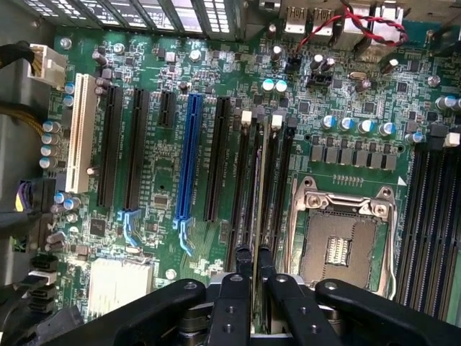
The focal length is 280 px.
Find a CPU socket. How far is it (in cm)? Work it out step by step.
Position in the image: (338, 241)
Edge pixels: (287, 229), (393, 241)
Size in the image = sqrt((393 - 287)**2 + (241 - 229)**2) = 107 px
True size ~ 7.5 cm
Distance from the camera = focal length * true size / size in the image = 280 * 7.5 / 107 = 19.6 cm
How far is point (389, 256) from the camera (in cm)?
20.5
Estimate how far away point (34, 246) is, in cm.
20.3
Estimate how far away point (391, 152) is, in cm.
20.1
